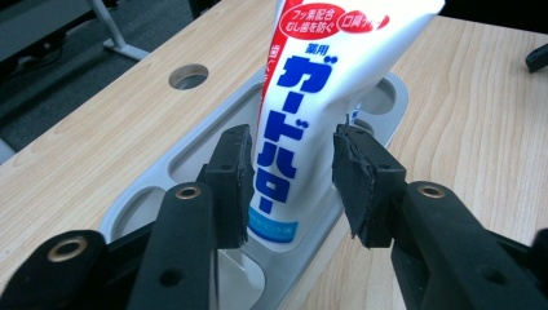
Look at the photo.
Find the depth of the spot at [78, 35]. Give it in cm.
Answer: 170.2 centimetres.
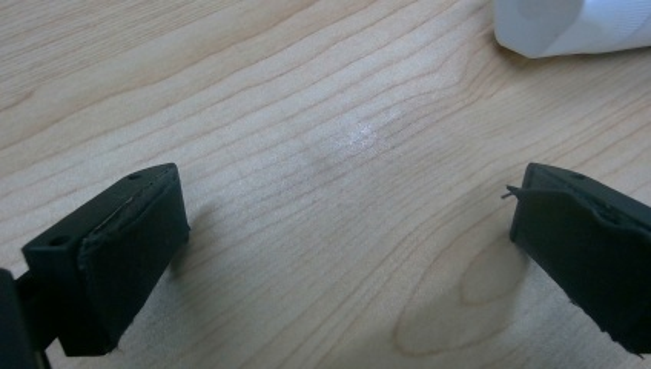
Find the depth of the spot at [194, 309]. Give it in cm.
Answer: 8.8 centimetres.
